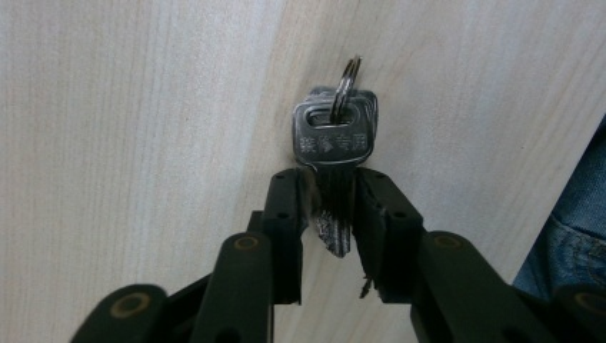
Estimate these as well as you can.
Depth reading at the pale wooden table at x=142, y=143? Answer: 4.2 in
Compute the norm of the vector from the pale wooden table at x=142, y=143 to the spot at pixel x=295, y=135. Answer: 2.3 in
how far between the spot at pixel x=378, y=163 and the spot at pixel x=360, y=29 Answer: 1.7 in
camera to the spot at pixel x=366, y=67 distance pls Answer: 3.9 in
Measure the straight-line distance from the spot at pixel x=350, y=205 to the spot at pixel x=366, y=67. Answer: 1.7 in
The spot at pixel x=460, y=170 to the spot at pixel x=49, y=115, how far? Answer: 5.6 in
